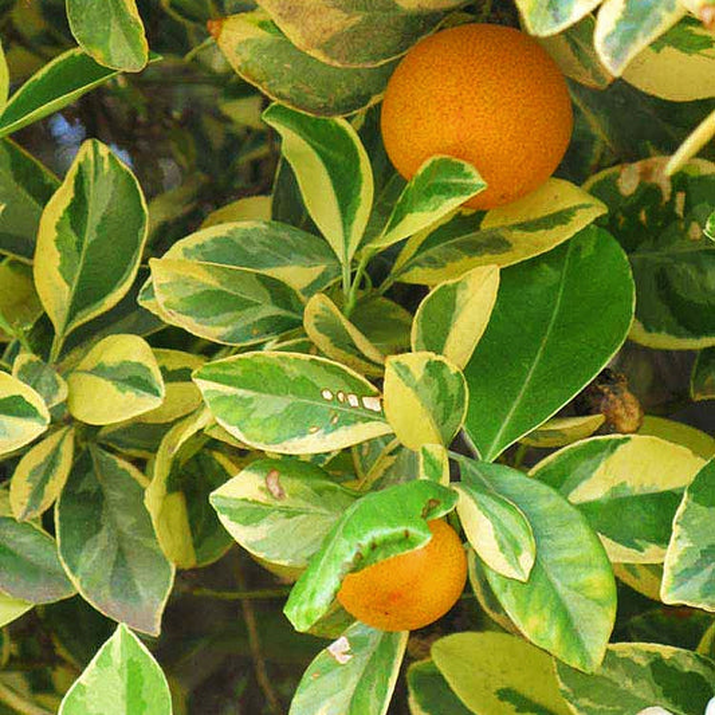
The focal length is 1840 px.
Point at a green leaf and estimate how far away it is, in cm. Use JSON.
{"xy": [547, 338], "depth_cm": 50.7}
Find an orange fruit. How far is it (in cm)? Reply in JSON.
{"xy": [479, 109], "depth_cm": 47.5}
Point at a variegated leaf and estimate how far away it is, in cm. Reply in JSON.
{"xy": [556, 576], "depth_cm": 44.9}
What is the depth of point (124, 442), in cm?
59.0
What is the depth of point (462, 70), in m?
0.474
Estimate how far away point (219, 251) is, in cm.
52.4
